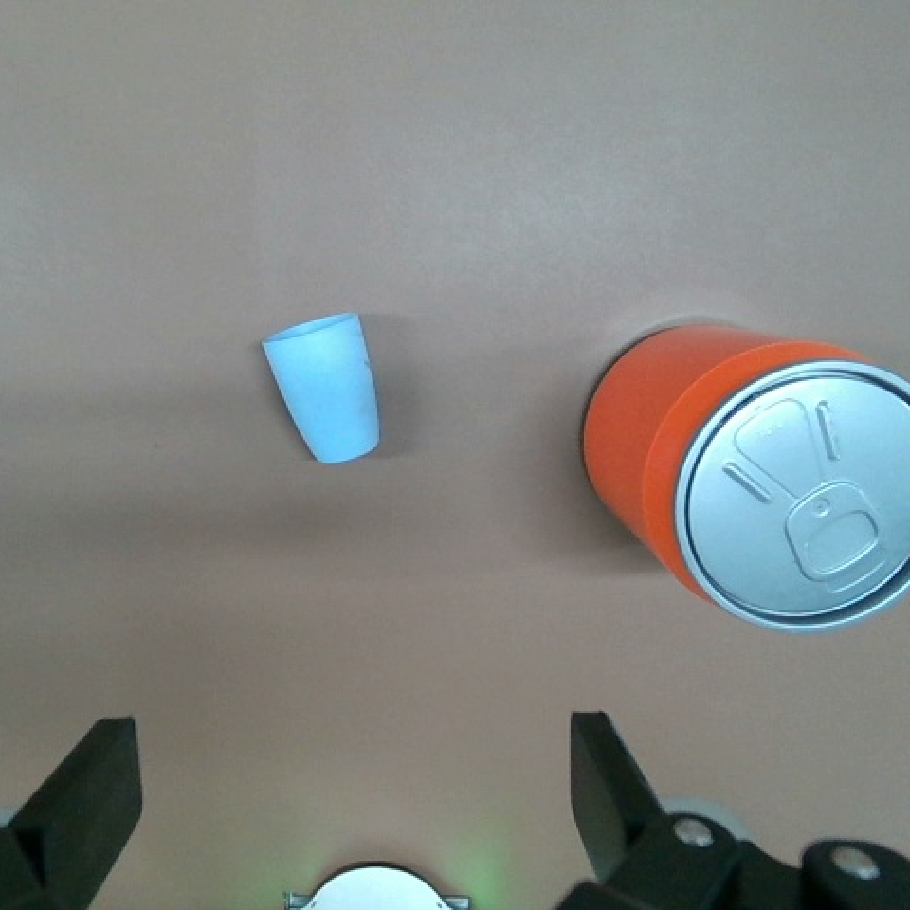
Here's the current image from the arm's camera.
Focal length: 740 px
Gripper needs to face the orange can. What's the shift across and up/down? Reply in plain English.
23 cm to the right and 2 cm up to line up with the orange can.
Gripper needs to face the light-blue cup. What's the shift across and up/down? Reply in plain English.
5 cm to the left and 9 cm up to line up with the light-blue cup.
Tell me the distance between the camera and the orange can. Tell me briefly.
42 cm.
